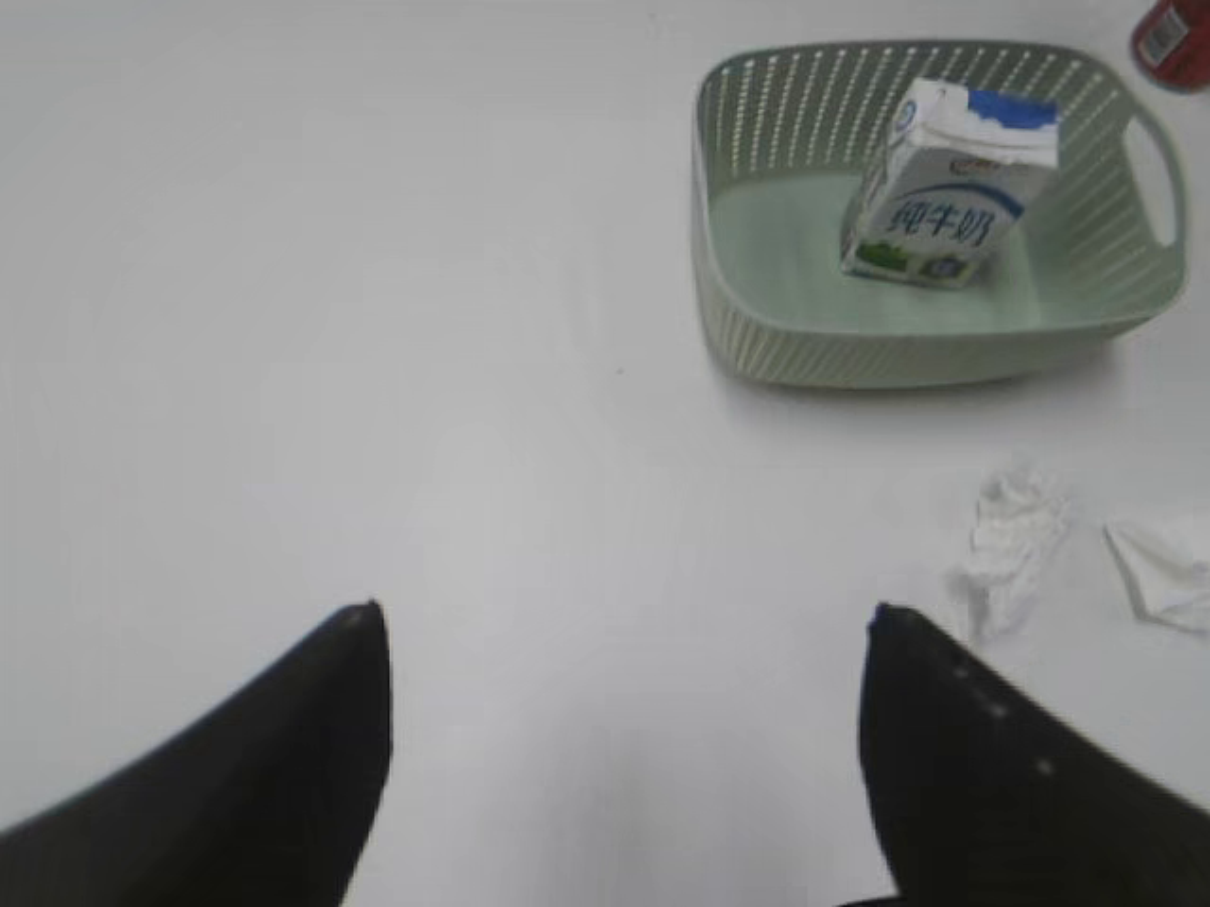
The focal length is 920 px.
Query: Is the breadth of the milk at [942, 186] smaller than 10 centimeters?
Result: yep
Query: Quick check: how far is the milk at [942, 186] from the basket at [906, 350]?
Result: approximately 7.9 centimeters
